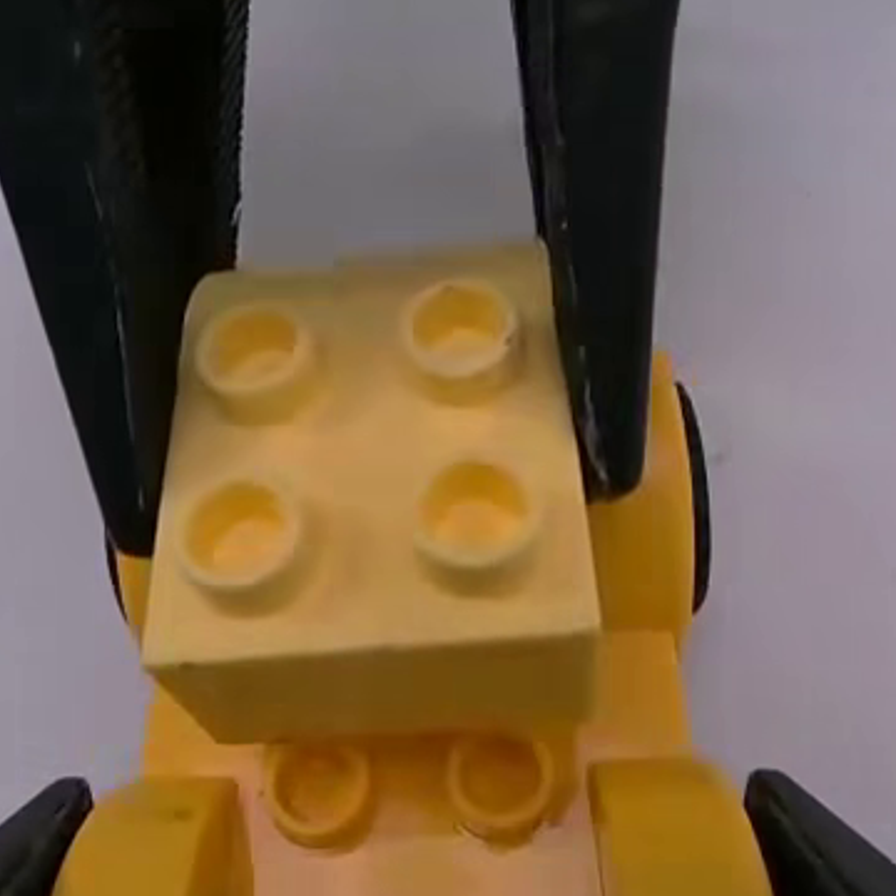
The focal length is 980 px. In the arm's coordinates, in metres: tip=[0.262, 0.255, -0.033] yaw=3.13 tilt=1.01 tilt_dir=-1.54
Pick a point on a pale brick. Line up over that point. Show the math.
Pale brick: at (377, 504)
Going straight down, the gripper lands at: (423, 834)
Offset right in the image: about 0.000 m
Offset up in the image: about 0.018 m
Image right, in the arm's axes = (cos(yaw), sin(yaw)) = (cos(3.13), sin(3.13)) = (-1.000, 0.012)
Image up, in the arm's axes = (-sin(yaw), cos(yaw)) = (-0.012, -1.000)
Move = offset right * image right + offset up * image up = 0.000 * (-1.000, 0.012) + 0.018 * (-0.012, -1.000) = (0.000, -0.018) m
Target = tip + move = (0.262, 0.255) + (0.000, -0.018) = (0.262, 0.237) m
Distance to move = sqrt(0.000^2 + (-0.018)^2) = 0.018 m
Lined up to begin with (within 0.02 m)? 0.018 < 0.02, so yes
